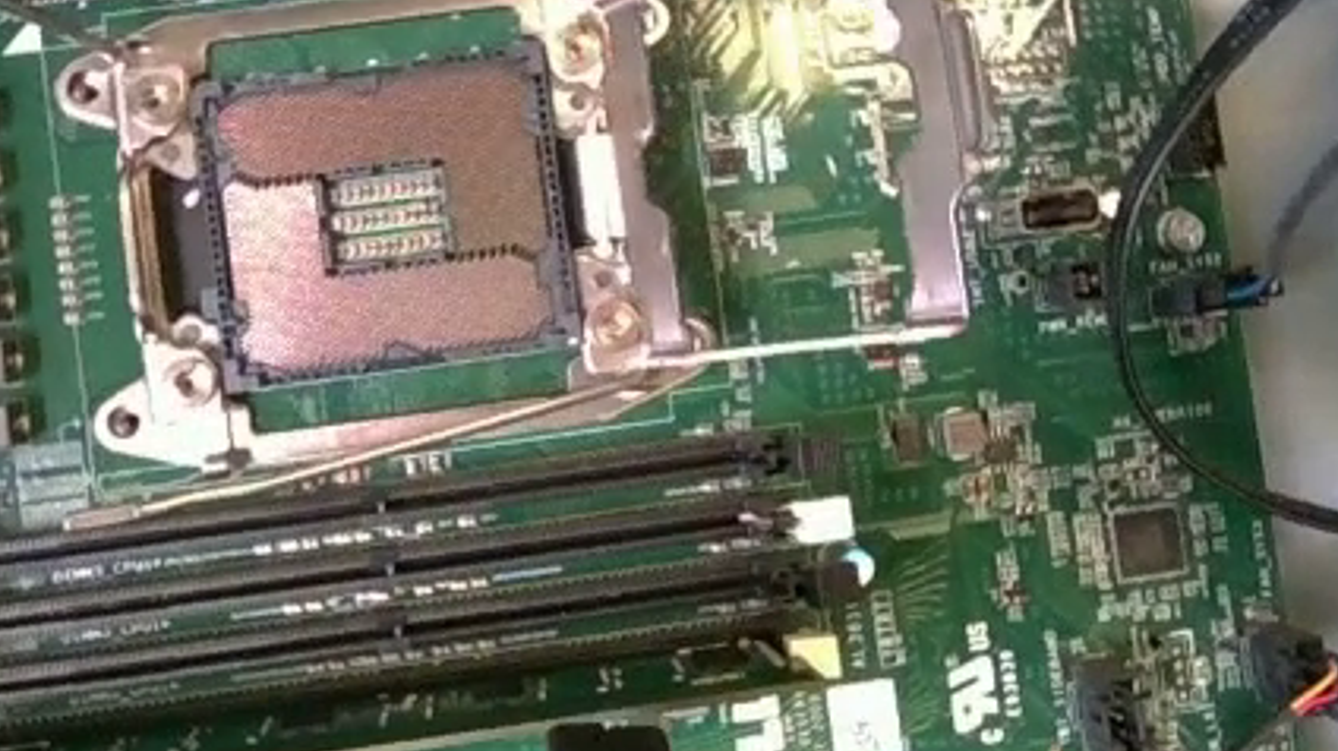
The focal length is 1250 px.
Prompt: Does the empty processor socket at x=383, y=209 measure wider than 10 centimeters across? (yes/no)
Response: no

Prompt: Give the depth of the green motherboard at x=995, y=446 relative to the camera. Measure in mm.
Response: 210

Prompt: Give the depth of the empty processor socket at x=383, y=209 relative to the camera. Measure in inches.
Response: 8.2

